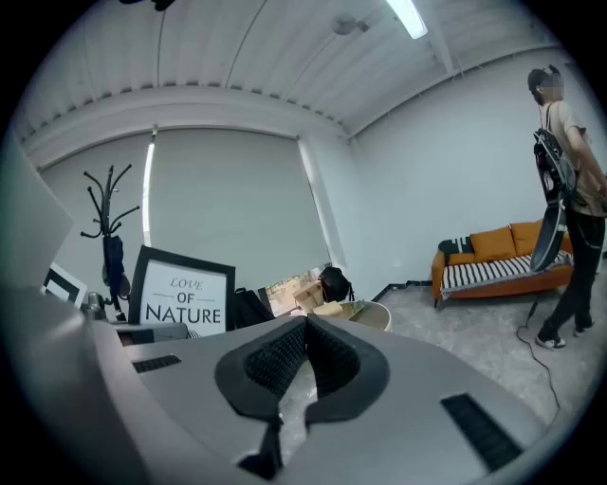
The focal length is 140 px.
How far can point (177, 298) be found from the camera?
15.0 cm

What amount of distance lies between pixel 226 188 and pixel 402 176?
2432 millimetres

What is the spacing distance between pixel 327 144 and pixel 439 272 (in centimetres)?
230.3

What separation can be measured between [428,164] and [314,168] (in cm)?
167.0

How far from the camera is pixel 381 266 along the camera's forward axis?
223.2cm

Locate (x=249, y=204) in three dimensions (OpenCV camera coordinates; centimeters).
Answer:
(-57.7, -40.8, 137.5)

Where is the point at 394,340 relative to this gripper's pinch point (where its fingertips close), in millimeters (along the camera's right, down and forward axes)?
(55, 0, -44)

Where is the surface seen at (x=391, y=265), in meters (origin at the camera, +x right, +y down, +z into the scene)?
(1.481, 0.376, 2.309)

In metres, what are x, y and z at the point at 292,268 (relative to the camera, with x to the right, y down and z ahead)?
(-0.153, 0.262, 1.533)

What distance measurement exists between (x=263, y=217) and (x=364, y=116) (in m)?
2.52

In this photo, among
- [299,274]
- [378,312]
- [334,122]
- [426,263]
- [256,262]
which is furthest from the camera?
[334,122]

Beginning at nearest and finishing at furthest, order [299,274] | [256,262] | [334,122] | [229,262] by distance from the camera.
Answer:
1. [229,262]
2. [256,262]
3. [299,274]
4. [334,122]

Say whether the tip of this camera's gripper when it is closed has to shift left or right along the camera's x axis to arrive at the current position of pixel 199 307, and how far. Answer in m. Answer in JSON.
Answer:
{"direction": "left", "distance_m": 0.147}

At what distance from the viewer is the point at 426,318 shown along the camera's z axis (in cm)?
120.9

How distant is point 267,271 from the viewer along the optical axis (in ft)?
4.50

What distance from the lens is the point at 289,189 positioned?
168.7 cm

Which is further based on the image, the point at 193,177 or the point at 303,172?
the point at 303,172

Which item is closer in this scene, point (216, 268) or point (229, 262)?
point (216, 268)

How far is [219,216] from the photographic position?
1189 mm

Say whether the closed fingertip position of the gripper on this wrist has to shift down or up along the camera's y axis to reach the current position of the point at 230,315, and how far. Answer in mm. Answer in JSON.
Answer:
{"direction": "down", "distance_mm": 63}

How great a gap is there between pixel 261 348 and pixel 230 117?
2.12 meters

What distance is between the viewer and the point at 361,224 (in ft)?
6.78

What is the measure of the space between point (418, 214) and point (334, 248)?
1.42m

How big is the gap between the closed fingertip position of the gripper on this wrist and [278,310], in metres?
1.70

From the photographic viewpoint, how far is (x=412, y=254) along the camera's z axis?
200.2cm

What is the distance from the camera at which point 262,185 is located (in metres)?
1.49

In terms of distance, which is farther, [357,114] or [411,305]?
[357,114]
